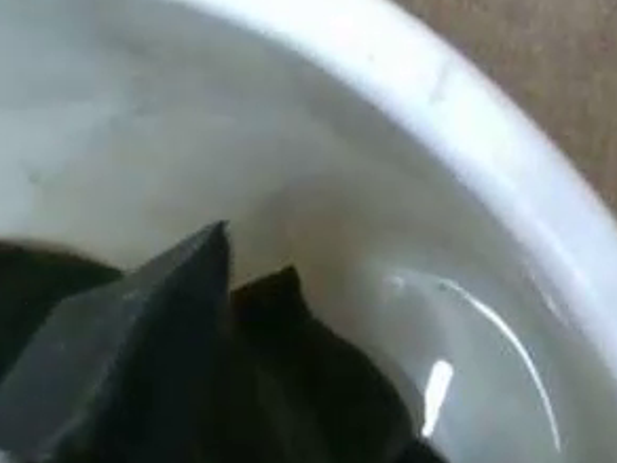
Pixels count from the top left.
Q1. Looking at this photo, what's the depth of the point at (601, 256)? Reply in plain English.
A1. Seen from the camera, the point at (601, 256) lies at a depth of 8.0 centimeters.

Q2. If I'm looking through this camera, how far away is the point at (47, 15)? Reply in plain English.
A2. The point at (47, 15) is at a depth of 11.8 centimeters.

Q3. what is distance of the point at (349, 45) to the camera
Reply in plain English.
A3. From where the picture was taken, the point at (349, 45) is about 9.4 centimeters away.

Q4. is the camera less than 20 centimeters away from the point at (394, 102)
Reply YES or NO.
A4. YES

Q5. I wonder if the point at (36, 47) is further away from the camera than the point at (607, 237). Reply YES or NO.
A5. YES

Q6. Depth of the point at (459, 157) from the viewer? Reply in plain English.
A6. The distance between the lens and the point at (459, 157) is 8.9 centimeters.

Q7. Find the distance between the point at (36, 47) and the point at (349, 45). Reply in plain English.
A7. Measured in 3D, the distance from the point at (36, 47) to the point at (349, 45) is 6.2 centimeters.

